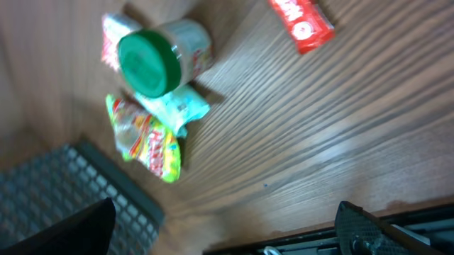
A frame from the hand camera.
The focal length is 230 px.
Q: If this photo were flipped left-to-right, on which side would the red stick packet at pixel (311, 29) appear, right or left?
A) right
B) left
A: B)
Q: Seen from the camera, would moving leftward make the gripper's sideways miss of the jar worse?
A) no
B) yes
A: A)
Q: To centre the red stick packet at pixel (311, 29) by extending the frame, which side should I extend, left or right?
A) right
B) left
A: A)
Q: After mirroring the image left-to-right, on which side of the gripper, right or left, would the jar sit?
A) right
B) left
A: A)
